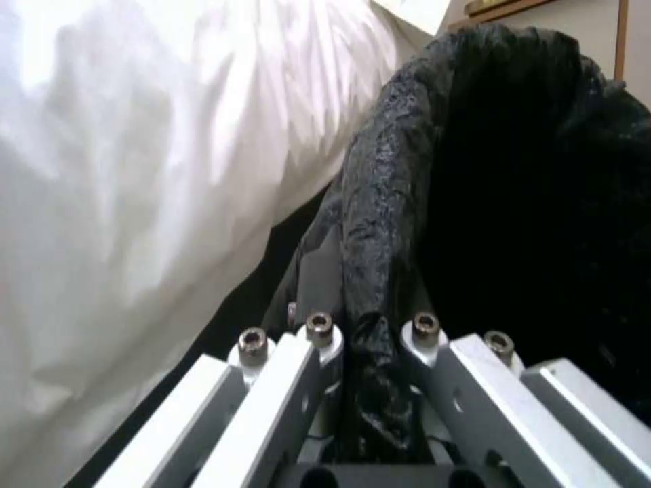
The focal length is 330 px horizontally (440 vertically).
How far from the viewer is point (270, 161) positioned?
0.328m

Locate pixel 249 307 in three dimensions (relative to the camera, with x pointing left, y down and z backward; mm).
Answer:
(92, 55, -391)

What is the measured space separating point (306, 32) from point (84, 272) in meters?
0.339

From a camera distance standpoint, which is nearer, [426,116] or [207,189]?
[426,116]

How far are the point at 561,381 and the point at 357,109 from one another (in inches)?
18.94

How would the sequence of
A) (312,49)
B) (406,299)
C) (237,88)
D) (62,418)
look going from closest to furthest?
(406,299) → (62,418) → (237,88) → (312,49)

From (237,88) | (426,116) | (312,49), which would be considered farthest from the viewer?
(312,49)

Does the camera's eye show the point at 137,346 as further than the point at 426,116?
Yes

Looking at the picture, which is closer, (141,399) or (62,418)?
(62,418)

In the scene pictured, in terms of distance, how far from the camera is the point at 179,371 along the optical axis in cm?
30.3

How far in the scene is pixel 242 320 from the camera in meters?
0.383

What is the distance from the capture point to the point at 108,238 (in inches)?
8.16

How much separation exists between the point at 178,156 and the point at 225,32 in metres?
0.118

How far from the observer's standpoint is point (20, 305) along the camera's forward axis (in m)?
0.170

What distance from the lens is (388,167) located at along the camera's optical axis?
113mm

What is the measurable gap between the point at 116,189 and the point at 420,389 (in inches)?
8.28

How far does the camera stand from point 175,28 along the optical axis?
0.265 meters

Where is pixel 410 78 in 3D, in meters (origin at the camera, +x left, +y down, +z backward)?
(-0.033, -0.050, -0.130)

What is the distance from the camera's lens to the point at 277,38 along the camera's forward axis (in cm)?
37.2

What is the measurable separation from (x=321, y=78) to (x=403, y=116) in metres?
0.342

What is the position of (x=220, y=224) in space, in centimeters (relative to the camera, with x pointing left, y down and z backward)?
(9.1, -1.3, -28.2)

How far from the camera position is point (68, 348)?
19.2cm

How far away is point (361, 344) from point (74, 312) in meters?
0.189
